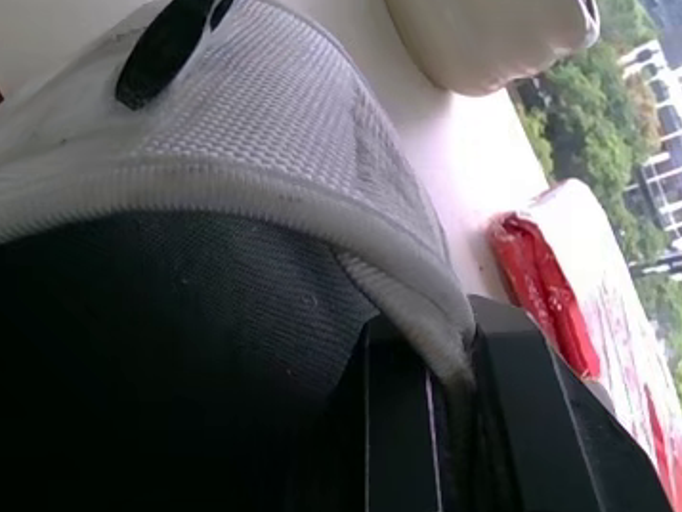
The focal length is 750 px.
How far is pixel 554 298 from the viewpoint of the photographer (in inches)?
15.13

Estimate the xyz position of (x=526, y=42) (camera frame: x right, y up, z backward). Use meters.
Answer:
(0.095, 0.109, -0.381)

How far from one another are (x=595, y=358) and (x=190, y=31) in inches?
13.70

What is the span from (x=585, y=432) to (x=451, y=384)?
13 millimetres

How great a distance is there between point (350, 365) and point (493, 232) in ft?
1.19

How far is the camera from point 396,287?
72mm

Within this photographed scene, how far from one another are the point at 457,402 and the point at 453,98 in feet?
1.39

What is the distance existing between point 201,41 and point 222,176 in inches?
1.28

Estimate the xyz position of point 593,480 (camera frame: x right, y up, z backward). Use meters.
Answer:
(0.021, -0.019, -0.062)

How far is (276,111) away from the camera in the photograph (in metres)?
0.08

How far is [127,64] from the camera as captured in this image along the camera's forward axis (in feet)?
0.26

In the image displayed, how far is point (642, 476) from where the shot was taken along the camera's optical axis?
6.5cm

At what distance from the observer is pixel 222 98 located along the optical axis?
0.261 feet

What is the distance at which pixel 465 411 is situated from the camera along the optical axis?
0.07 metres

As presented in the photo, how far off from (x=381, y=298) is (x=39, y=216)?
0.108ft

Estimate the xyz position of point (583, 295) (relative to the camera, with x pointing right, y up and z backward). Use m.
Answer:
(0.131, -0.021, -0.401)

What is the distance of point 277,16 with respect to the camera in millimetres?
115

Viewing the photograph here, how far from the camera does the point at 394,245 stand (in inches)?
2.77
